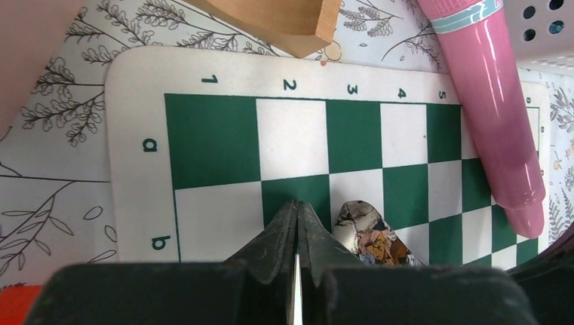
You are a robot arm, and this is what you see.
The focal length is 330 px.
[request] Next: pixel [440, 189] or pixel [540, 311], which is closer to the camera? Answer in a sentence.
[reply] Of pixel [540, 311] and pixel [440, 189], the one nearer the lens is pixel [540, 311].
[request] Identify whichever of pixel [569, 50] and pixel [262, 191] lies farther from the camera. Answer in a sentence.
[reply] Between pixel [569, 50] and pixel [262, 191], the one lying at greater depth is pixel [569, 50].
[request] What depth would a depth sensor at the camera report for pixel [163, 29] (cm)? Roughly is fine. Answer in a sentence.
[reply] In camera coordinates, pixel [163, 29] has a depth of 13 cm.
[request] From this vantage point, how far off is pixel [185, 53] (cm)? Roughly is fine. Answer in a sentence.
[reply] Pixel [185, 53] is at a depth of 13 cm.
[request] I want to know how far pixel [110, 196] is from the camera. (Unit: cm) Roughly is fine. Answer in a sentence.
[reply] Measured from the camera, pixel [110, 196] is 12 cm away.
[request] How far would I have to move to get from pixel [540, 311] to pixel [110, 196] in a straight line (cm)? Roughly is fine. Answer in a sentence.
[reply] From pixel [540, 311] to pixel [110, 196] it is 19 cm.
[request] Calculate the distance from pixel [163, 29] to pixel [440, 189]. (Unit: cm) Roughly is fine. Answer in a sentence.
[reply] The direct distance between pixel [163, 29] and pixel [440, 189] works out to 18 cm.
